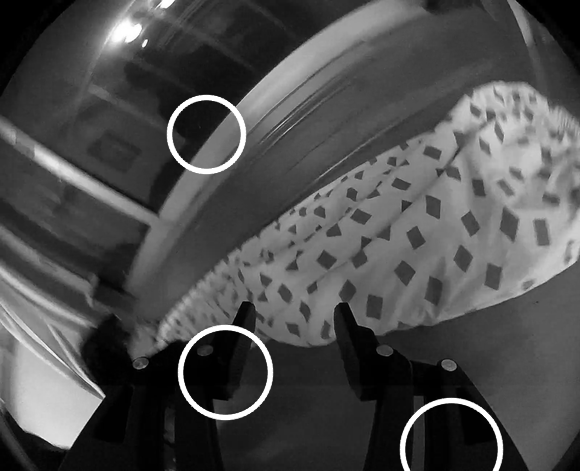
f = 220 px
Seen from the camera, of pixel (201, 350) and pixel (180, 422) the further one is pixel (201, 350).
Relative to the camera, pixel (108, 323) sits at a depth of 8.7 in.
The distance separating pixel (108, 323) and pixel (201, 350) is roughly 10.7 in.
